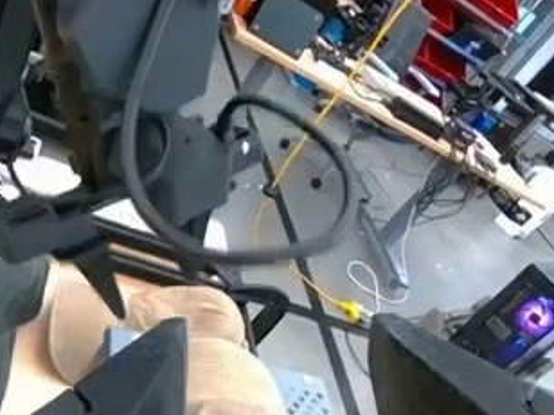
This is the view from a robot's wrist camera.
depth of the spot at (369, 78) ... 2.74 m
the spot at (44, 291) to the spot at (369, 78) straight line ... 2.38 m
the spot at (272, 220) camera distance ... 2.98 m
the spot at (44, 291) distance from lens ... 0.56 m
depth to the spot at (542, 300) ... 2.44 m
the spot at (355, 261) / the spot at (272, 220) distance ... 0.52 m
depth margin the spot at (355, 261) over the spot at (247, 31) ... 0.90 m
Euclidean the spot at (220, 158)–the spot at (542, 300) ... 2.42 m
